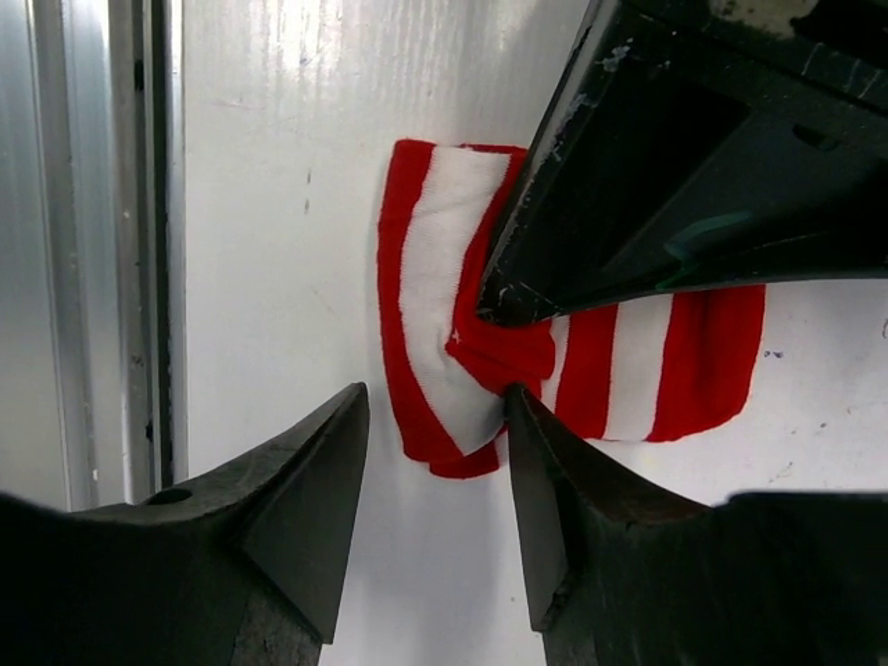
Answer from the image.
need to line the fingers up with the metal rail at (97,250), which way, left or right? It's left for the metal rail at (97,250).
What's the along-axis gap between the gripper tips and the metal rail at (97,250)? 3.1 centimetres more.
